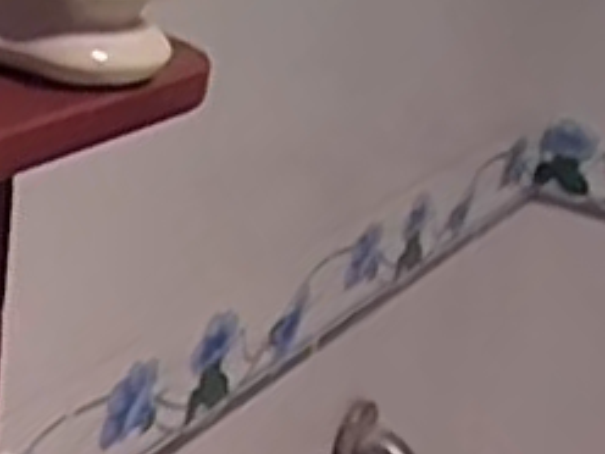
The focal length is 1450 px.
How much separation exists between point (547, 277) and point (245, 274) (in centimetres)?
34.7

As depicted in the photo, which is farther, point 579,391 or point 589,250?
point 579,391

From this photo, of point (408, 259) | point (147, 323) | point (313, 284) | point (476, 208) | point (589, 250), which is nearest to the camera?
point (313, 284)

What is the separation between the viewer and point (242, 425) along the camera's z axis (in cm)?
122.6

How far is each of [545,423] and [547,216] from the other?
344mm

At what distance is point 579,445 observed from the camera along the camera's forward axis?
1850 millimetres

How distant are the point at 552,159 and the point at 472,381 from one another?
39.9 cm

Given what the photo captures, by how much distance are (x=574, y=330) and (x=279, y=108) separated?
44.1 cm

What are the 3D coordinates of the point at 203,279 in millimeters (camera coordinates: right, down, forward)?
(-117, 62, 1716)

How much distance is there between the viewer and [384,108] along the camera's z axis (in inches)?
59.59

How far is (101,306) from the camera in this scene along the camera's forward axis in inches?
68.10

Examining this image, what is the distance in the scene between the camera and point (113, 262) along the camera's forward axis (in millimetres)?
1699

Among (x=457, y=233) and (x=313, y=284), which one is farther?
(x=457, y=233)

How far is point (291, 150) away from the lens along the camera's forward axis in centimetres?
158.7

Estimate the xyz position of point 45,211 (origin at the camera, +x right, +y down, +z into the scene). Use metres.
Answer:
(-0.294, -0.018, 1.647)

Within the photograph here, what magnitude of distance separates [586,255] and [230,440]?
0.53m

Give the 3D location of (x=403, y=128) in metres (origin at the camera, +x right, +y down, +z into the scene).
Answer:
(0.105, -0.103, 1.521)

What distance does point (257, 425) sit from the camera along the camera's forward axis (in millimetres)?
1226

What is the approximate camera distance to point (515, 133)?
1.49 meters

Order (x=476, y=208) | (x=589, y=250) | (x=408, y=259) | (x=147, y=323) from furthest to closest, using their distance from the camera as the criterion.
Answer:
1. (x=147, y=323)
2. (x=589, y=250)
3. (x=476, y=208)
4. (x=408, y=259)

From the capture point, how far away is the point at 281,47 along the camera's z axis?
4.987ft

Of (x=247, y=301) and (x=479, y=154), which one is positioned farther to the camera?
(x=247, y=301)

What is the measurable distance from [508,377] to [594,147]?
39.0cm
